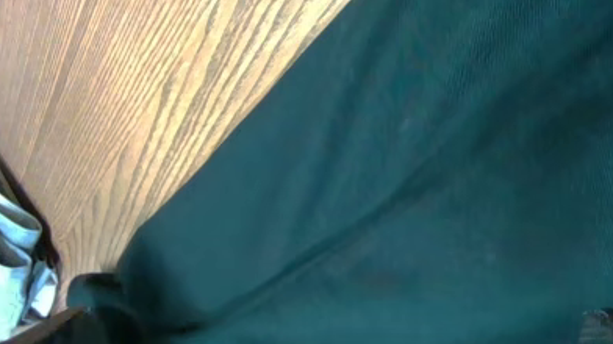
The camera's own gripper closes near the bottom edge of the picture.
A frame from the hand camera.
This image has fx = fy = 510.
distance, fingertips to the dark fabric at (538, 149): 0.126 metres.
